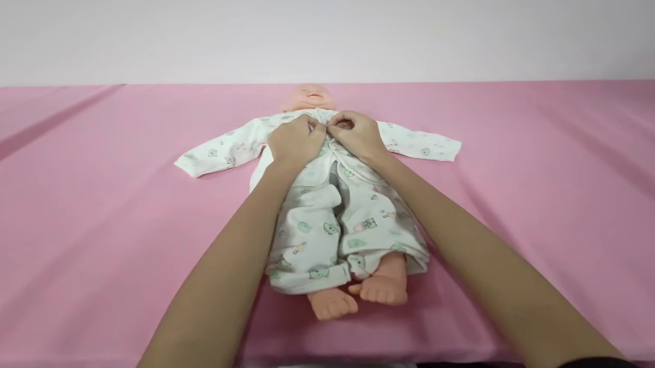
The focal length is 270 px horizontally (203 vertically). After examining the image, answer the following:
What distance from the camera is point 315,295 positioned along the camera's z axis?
0.881 feet

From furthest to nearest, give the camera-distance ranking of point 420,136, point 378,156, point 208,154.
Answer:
point 420,136 → point 208,154 → point 378,156

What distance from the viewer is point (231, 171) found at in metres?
0.453

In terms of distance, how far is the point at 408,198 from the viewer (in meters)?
0.338

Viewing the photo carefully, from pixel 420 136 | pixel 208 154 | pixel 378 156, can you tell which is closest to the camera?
pixel 378 156

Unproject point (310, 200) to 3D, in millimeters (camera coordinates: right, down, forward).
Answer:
(-20, 24, 314)

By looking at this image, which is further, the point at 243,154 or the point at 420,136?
the point at 420,136

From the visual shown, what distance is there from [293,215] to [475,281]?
7.22 inches

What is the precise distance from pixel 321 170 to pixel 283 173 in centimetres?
6.3

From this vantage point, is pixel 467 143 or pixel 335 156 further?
pixel 467 143

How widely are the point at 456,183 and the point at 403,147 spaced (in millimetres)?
113

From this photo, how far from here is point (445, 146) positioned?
499 mm

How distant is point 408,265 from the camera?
1.059 ft

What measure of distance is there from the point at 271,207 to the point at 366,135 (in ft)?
0.573

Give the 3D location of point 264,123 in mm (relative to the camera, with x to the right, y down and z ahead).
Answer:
(-110, -137, 444)

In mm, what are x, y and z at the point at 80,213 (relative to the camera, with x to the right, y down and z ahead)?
(-316, 51, 335)

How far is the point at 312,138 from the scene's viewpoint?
1.140 ft

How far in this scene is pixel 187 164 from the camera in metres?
0.416

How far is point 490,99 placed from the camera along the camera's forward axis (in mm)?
682

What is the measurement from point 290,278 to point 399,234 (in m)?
0.117

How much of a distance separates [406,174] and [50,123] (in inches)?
29.94

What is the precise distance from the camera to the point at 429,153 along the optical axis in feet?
1.624

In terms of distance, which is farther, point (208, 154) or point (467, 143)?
point (467, 143)
